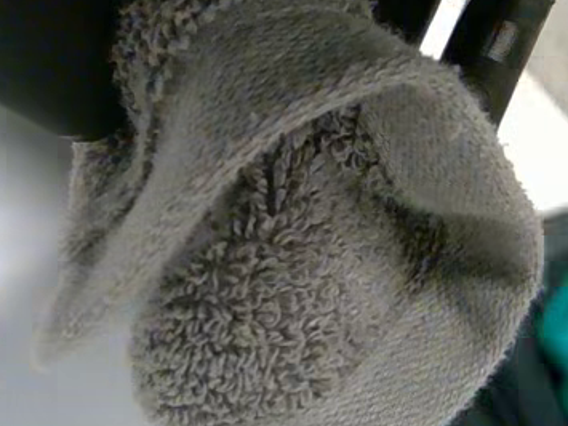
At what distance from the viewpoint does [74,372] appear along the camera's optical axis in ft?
0.670

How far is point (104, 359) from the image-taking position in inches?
8.36

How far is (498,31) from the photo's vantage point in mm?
120

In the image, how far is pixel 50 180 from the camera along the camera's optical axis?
231 mm

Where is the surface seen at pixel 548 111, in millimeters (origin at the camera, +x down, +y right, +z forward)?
(-94, 242, 582)

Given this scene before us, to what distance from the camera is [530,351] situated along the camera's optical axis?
267 millimetres

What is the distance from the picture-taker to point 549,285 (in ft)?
0.979

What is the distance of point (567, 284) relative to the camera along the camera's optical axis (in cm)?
30.1

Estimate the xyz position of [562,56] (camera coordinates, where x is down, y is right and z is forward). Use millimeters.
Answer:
(-145, 259, 585)

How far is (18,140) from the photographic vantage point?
9.09 inches

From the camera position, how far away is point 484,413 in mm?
269

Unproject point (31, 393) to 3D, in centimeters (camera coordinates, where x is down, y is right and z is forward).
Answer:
(5.4, -7.7, 19.3)
